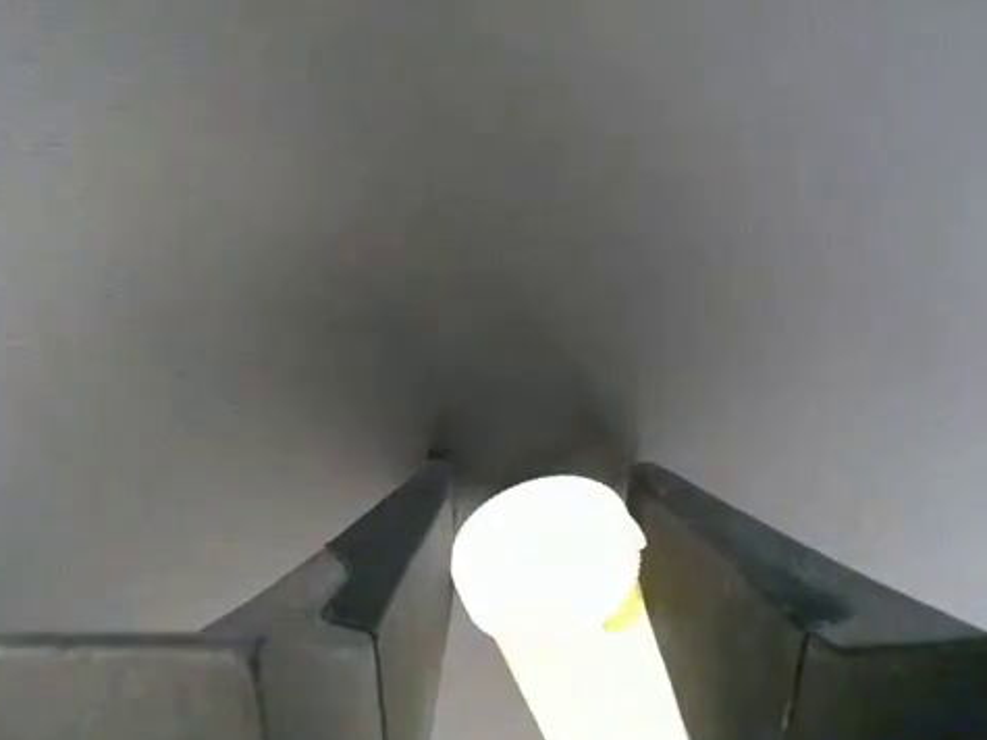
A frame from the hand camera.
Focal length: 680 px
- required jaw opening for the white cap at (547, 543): 26 millimetres
